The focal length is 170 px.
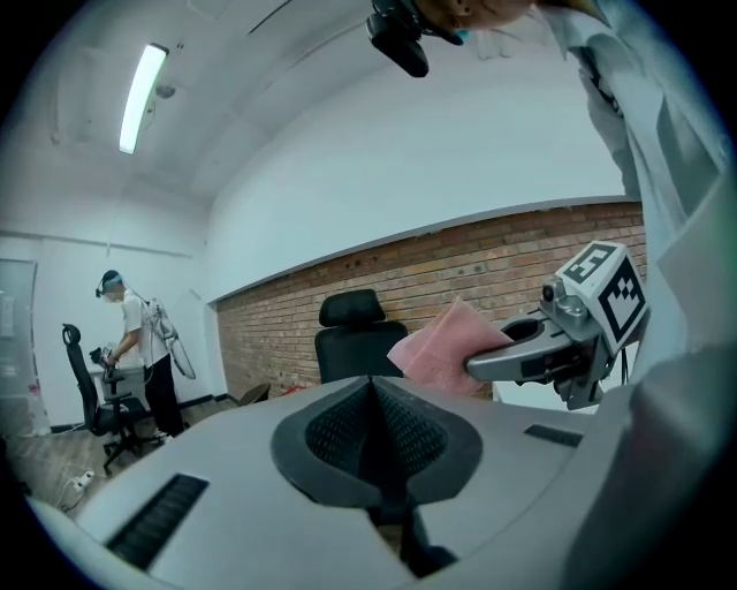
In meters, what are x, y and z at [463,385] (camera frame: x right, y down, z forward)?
(0.111, 0.110, 0.173)

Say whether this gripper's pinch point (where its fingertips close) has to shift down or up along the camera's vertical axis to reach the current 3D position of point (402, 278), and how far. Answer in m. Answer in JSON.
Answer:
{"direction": "up", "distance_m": 0.130}

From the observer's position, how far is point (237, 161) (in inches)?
72.66

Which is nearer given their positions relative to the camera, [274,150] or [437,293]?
[437,293]

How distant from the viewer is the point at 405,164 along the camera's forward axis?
85.0 centimetres

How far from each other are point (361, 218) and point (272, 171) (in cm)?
140.5

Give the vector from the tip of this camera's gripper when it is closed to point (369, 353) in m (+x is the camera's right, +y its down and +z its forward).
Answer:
(-0.004, 0.282, 0.804)

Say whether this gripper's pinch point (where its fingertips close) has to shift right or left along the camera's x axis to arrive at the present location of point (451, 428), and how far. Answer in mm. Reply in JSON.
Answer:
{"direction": "right", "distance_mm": 24}

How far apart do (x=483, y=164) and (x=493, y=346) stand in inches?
38.65

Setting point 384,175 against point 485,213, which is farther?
point 384,175

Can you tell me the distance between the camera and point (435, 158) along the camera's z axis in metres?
0.78

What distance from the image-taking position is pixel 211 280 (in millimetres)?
2027

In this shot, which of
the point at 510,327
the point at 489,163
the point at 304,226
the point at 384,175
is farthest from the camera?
the point at 304,226

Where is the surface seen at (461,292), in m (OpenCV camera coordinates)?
(0.480, 0.003, 0.836)

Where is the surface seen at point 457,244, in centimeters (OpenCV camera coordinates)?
(47.7, -25.0, 85.3)

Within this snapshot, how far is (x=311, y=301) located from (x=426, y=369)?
1209 millimetres

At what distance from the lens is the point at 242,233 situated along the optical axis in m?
1.64

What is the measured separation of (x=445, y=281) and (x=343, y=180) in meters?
0.91

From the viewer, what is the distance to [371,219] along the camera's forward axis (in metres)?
0.93

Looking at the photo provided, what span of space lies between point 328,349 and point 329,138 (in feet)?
5.31

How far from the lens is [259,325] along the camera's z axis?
1.61m

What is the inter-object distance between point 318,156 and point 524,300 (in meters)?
1.72

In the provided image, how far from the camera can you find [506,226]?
2.419ft

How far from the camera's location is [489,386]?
2.427ft

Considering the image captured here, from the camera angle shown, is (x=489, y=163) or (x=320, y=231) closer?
(x=489, y=163)

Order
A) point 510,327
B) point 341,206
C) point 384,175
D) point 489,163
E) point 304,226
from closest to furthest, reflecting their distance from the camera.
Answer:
point 510,327 < point 489,163 < point 384,175 < point 341,206 < point 304,226

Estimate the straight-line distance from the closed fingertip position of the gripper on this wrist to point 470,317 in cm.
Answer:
11.8
